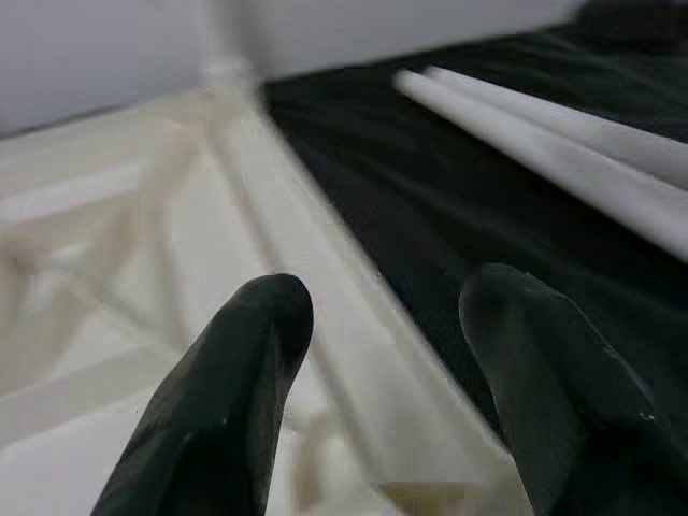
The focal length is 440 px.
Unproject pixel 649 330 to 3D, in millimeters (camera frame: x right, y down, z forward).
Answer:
(167, 41, 238)

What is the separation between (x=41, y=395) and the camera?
0.755 ft

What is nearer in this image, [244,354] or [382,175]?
[244,354]

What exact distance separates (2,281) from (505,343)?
341mm

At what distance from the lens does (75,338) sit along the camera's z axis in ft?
0.836

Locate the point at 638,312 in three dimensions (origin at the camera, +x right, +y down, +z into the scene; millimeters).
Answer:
(167, 33, 248)

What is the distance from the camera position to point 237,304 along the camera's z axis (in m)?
0.080

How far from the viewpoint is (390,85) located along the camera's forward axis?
49.8 cm

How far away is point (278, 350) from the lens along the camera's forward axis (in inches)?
3.12

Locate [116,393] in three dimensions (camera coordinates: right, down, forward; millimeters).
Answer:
(-121, 73, 227)

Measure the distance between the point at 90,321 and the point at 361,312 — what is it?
16.5 centimetres

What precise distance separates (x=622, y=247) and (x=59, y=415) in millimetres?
348

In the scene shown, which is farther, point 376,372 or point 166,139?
point 166,139

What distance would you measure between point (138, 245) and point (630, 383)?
0.320 metres

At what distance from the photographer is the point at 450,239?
30.8 centimetres

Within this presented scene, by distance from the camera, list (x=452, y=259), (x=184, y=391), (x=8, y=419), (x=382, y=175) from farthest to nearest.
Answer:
(x=382, y=175), (x=452, y=259), (x=8, y=419), (x=184, y=391)

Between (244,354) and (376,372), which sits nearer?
(244,354)

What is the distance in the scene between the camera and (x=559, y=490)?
6.4 centimetres

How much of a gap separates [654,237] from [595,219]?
0.138 ft

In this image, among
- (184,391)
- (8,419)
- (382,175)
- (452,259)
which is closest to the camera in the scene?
(184,391)

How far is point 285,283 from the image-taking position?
9.3 centimetres

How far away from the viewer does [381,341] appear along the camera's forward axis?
0.791ft

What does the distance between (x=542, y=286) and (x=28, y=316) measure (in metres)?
0.309
